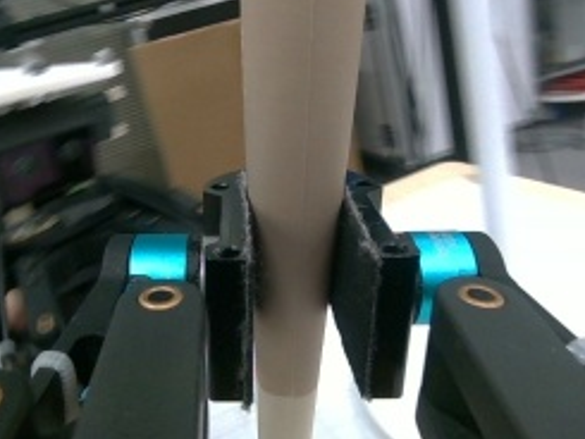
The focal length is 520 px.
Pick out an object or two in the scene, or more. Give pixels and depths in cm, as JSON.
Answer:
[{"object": "handle", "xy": [302, 149], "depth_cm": 8.1}]

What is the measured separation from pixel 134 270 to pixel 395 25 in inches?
79.37

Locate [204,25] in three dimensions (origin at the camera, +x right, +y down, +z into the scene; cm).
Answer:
(-32.4, -71.2, 184.1)

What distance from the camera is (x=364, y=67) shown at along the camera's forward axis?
2.22m

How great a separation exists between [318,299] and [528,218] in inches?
19.82

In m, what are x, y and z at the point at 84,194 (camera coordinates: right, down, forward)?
(-0.087, -0.010, 0.210)

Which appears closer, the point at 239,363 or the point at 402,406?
the point at 239,363

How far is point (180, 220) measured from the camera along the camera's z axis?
0.20m

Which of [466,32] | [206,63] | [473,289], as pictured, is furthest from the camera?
[206,63]

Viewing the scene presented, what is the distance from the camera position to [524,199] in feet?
1.93

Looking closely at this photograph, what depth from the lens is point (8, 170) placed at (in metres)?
0.19

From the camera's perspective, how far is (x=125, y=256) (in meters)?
0.09

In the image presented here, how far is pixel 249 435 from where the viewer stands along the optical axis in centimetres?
35.8

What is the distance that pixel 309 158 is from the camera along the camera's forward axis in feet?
0.27

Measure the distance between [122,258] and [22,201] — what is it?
0.451 ft

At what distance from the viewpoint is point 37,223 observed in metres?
0.19

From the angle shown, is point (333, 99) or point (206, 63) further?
point (206, 63)

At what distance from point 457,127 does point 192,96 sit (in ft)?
2.70
